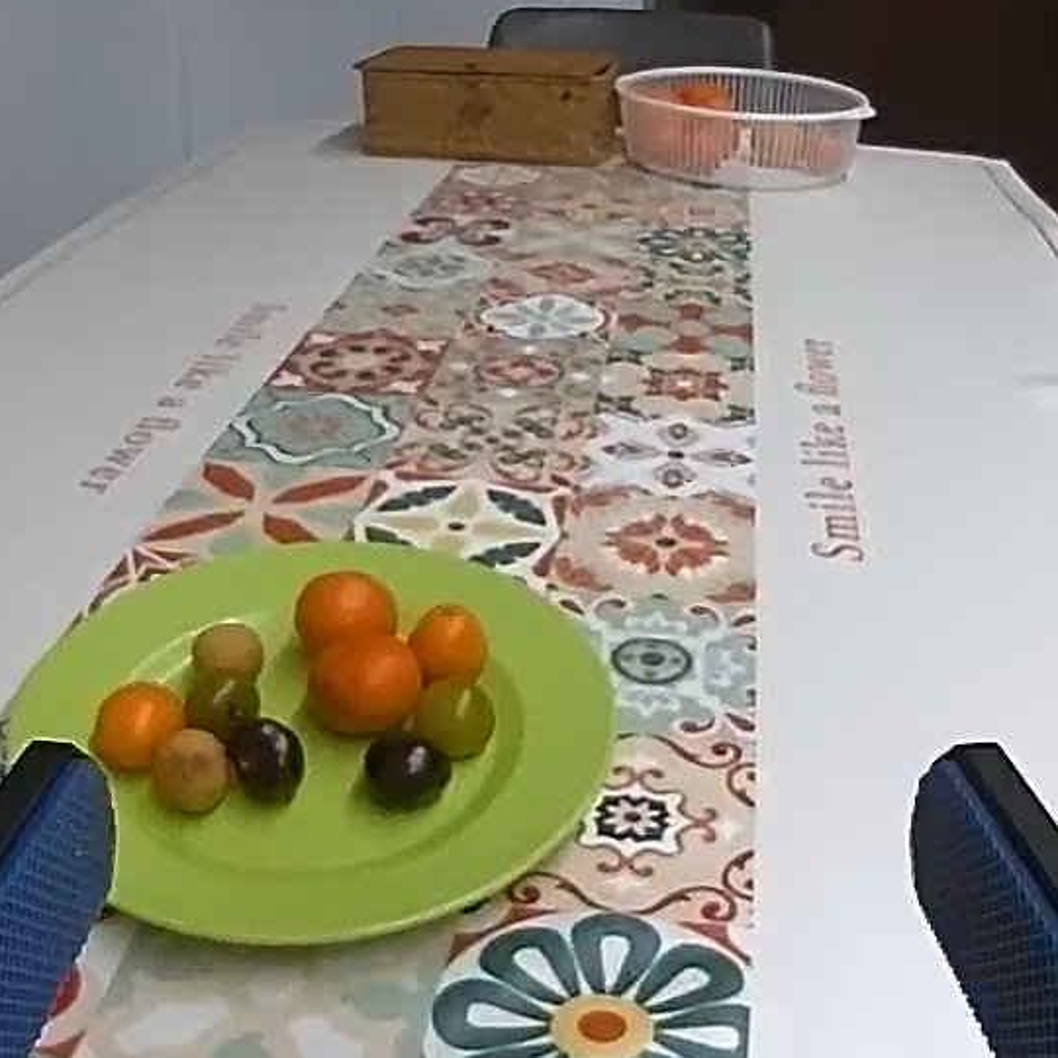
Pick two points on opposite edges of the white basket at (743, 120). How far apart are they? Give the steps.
Physical size ≈ 23.7 cm
Edge pixels: (620, 123), (859, 134)
Size in the image = √((859 − 620)² + (134 − 123)²) = 239 px
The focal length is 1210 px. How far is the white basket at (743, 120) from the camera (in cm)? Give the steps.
Distance from the camera = focal length × physical size ÷ size in the image = 1210 × 23.7 ÷ 239 = 120.0 cm
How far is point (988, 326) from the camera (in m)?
0.818
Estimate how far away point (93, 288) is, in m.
0.880
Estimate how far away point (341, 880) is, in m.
0.354
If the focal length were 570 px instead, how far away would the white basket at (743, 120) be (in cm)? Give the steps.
Distance from the camera = focal length × physical size ÷ size in the image = 570 × 23.7 ÷ 239 = 56.5 cm
